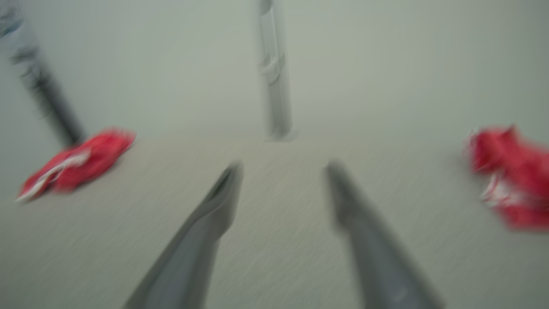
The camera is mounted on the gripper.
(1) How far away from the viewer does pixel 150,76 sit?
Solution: 80.8 cm
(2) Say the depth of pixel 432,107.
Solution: 65.5 cm
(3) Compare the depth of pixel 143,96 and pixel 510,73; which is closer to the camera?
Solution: Pixel 510,73
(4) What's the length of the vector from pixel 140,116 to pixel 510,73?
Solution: 129.3 cm
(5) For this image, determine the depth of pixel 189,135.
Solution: 90.5 cm
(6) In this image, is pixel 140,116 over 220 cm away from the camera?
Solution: Nope
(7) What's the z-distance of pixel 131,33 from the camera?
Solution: 73.8 cm
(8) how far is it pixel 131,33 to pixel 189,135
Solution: 41.6 cm
